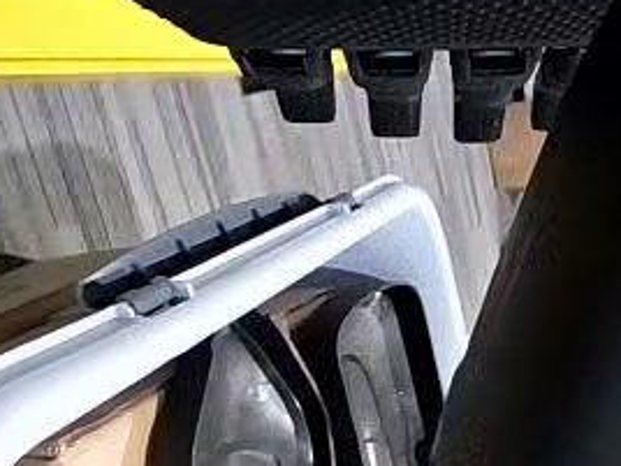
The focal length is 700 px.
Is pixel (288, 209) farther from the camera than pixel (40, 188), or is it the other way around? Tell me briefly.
Ranking pixel (288, 209) and pixel (40, 188) by depth, the farther comes out as pixel (40, 188).

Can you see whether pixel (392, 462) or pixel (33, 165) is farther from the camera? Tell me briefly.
In this photo, of pixel (392, 462) and pixel (33, 165), the more distant one is pixel (33, 165).

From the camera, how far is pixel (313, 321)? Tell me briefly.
Looking through the camera, pixel (313, 321) is about 0.428 m away.

